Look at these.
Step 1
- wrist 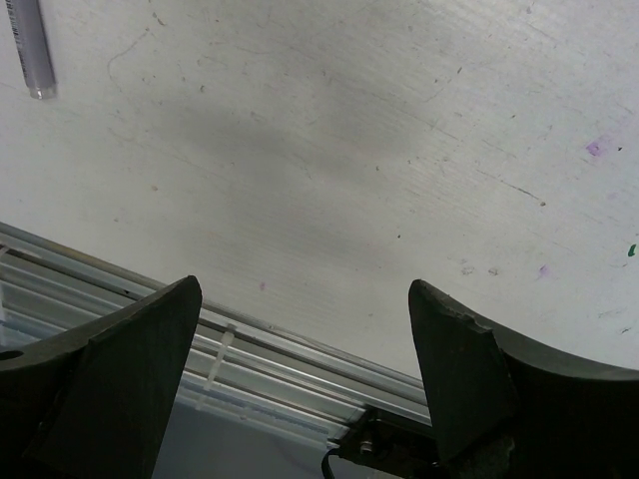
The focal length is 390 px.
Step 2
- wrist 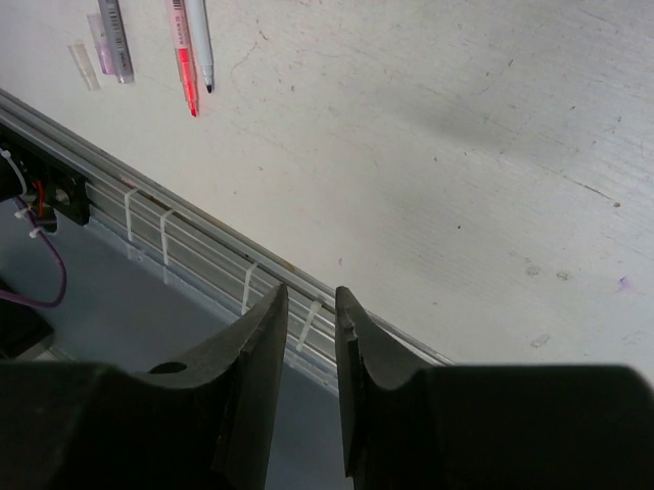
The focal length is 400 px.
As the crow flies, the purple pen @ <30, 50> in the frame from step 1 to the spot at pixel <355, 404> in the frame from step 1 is 0.311 meters.
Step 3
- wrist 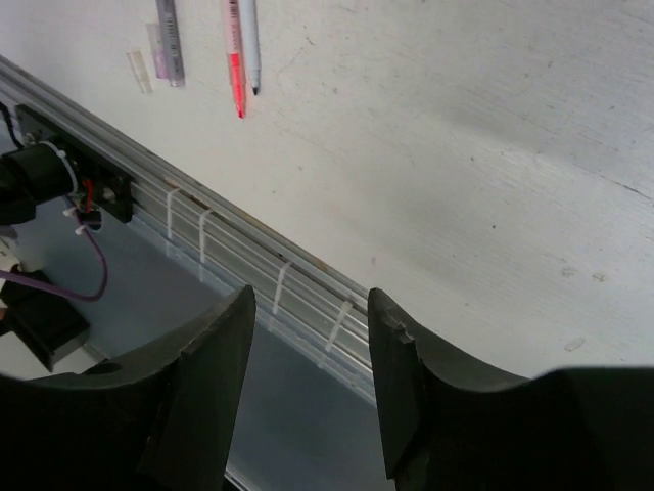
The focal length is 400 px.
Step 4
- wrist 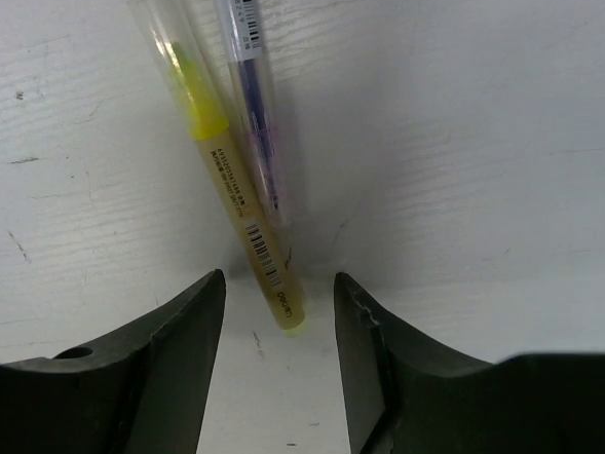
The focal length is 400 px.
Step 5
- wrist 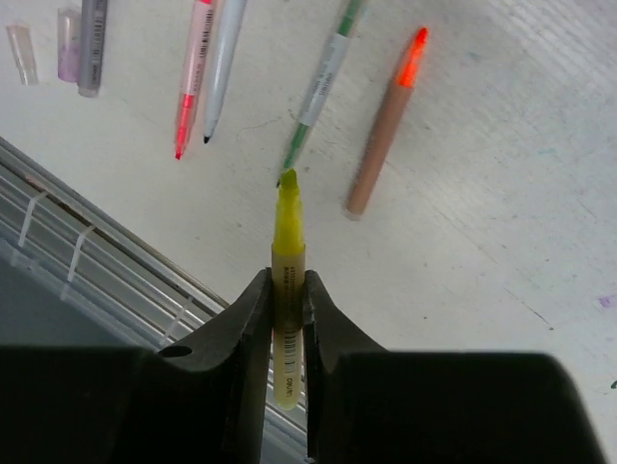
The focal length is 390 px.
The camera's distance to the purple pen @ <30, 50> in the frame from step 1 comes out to 0.186 meters.
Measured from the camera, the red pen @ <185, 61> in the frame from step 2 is 0.261 meters away.
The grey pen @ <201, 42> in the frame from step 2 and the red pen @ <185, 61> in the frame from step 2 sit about 0.019 meters from each other.
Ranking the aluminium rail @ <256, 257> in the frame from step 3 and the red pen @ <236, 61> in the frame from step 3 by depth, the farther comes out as the aluminium rail.
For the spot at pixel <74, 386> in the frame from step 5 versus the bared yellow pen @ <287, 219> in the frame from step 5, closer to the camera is the spot at pixel <74, 386> in the frame from step 5.
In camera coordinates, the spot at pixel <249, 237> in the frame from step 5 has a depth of 0.273 meters.
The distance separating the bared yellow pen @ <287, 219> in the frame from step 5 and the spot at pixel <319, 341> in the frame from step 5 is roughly 0.052 meters.
